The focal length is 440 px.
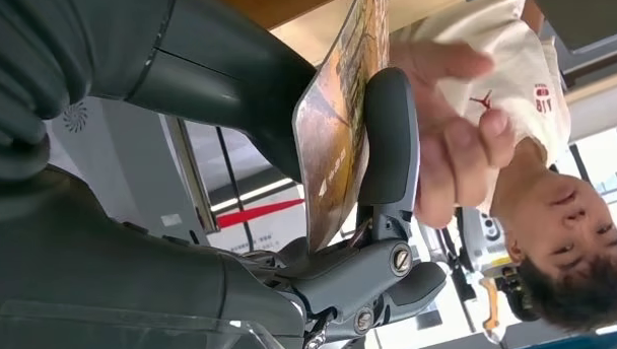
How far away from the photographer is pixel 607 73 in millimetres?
2286

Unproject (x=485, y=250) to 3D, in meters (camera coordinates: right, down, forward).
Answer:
(0.802, 0.342, 1.905)

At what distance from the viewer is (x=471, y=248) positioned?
1946 millimetres

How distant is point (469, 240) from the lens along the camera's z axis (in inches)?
77.00

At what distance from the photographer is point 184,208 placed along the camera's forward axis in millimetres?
1270

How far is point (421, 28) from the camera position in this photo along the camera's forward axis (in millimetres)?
789

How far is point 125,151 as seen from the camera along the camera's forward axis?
3.926 ft

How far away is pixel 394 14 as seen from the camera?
0.66 meters

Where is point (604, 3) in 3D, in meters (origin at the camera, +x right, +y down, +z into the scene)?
(0.206, -0.120, 0.282)

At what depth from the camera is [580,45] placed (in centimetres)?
27.9

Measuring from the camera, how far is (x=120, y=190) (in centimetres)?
117.7
